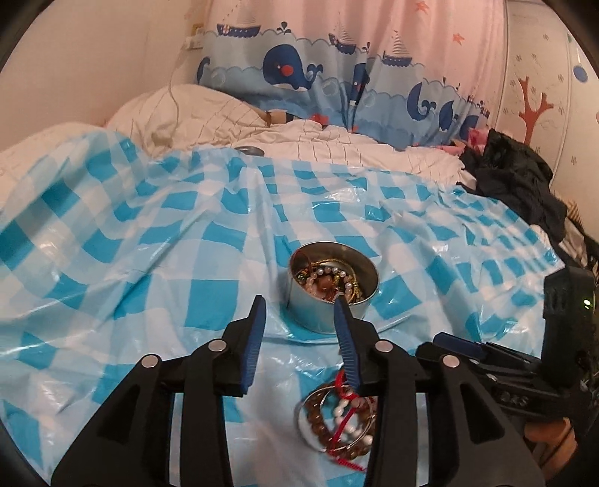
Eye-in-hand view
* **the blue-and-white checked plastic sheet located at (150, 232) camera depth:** 258 mm
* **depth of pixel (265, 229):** 324 mm
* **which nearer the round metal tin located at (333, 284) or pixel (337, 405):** pixel (337, 405)
